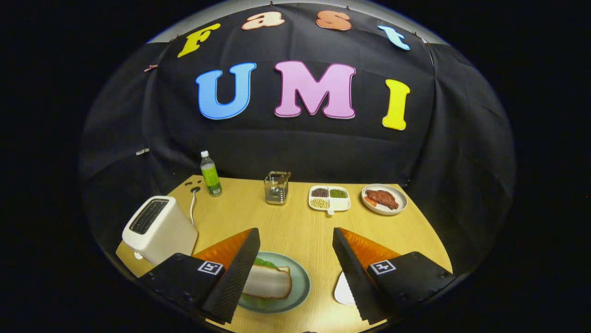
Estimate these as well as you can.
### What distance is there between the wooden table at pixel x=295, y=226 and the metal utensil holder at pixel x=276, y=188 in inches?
6.6 in

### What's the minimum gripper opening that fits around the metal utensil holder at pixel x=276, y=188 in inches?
3.3 in

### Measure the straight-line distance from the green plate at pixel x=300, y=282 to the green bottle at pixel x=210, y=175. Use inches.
20.8 in

